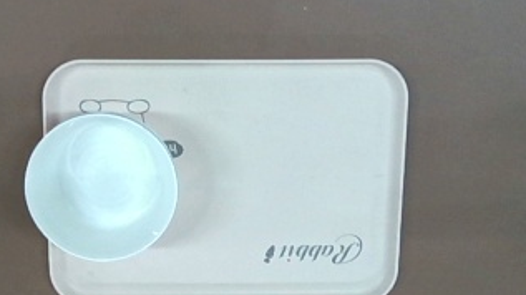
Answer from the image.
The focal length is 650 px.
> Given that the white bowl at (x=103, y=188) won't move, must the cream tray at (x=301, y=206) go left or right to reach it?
Left
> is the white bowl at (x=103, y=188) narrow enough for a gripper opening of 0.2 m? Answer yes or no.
Yes
